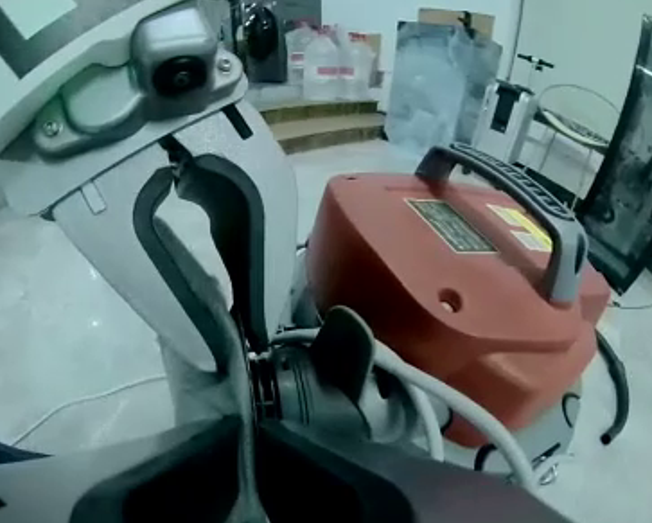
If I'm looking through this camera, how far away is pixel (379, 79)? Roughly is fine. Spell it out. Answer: Two hundred thirty-seven centimetres
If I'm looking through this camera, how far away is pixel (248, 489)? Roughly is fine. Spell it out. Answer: Nine centimetres
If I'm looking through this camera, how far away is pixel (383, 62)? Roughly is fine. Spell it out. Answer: Two hundred twenty-nine centimetres
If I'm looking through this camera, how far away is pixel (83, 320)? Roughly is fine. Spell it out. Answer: Fifty-three centimetres
